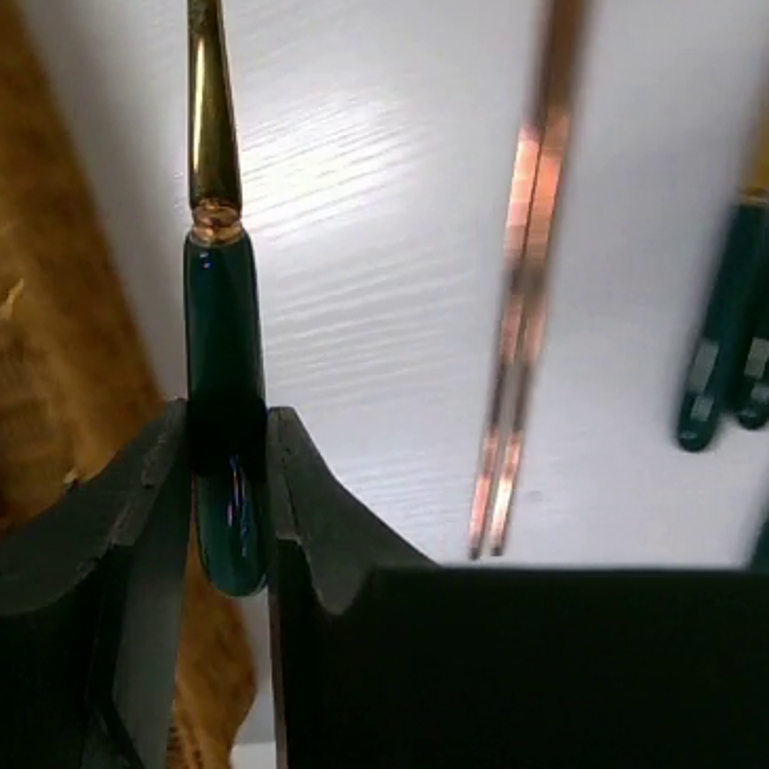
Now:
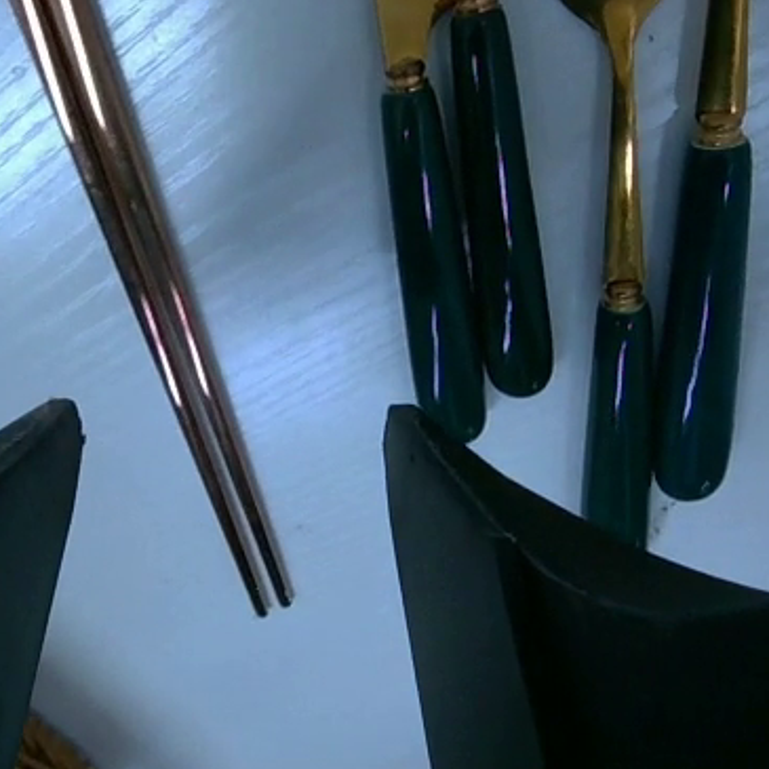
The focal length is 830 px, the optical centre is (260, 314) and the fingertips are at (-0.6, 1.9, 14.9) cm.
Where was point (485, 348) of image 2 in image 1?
[737, 389]
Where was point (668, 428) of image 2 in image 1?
out of view
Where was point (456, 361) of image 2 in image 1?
[714, 392]
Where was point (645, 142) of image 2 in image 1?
out of view
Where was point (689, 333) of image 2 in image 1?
out of view
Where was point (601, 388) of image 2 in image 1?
out of view
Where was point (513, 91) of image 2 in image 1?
out of view
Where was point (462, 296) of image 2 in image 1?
[735, 347]
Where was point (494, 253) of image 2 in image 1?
[768, 324]
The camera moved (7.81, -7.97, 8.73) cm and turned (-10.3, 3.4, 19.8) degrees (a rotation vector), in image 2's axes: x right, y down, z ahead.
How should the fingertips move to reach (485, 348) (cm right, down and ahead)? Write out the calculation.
In image 1: (737, 389)
Lens distortion: small
With the camera's turn undone = (737, 389) rotated by (10.3, -3.4, -19.8) degrees = (654, 87)
Disparity in y = 87 - 348 = -261 px
Pixels from centre = 87 - 314 = -227 px
Depth = (focal length * move down - pixels from centre * move ahead) / disparity = (830 * (-7.97) - (-227) * 8.73) / (-261) = (-6615.1 - (-1981.71)) / (-261) = -4633.39 / (-261) = 17.8 cm
Right of the camera = (x - centre x) * depth / focal length = (485 - 260) * 17.8 / 830 = 4.8 cm
Down from the camera = (y - centre y) * depth / focal length = (348 - 314) * 17.8 / 830 = 0.7 cm
From the fingertips = (right, down, depth) - fingertips = (4.8, 0.7, 17.8) - (-0.6, 1.9, 14.9) = (5.4, -1.2, 2.9) cm
Between the fingers? no
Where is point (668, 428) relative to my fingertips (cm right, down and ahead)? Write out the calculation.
In image 1: out of view, so can't triangulate
Depth by eye ≈ 17.6 cm
Right of the camera = (x - centre x) * depth / focal length = (668 - 260) * 17.6 / 830 = 8.7 cm
Down from the camera = (y - centre y) * depth / focal length = (428 - 314) * 17.6 / 830 = 2.4 cm
From the fingertips = (right, down, depth) - fingertips = (8.7, 2.4, 17.6) - (-0.6, 1.9, 14.9) = (9.3, 0.5, 2.7) cm
Between the fingers? no
